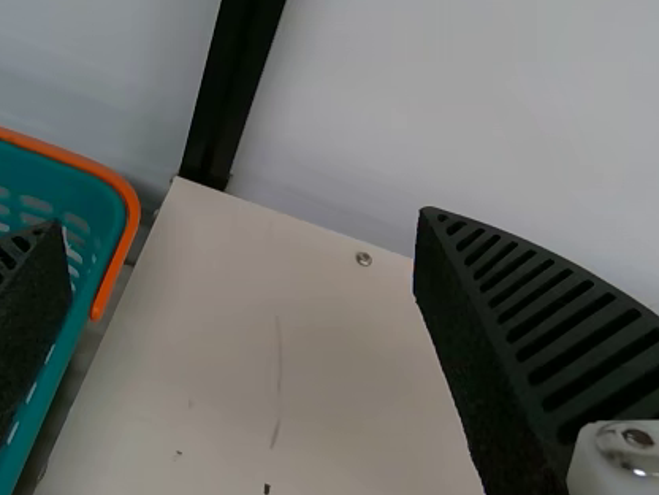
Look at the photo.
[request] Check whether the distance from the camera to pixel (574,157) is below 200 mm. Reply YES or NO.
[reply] NO
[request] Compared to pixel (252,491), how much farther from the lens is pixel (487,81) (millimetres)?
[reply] 97
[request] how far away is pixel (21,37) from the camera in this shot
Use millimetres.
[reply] 508
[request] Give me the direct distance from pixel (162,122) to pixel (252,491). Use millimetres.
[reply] 329
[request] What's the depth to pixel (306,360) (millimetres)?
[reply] 474
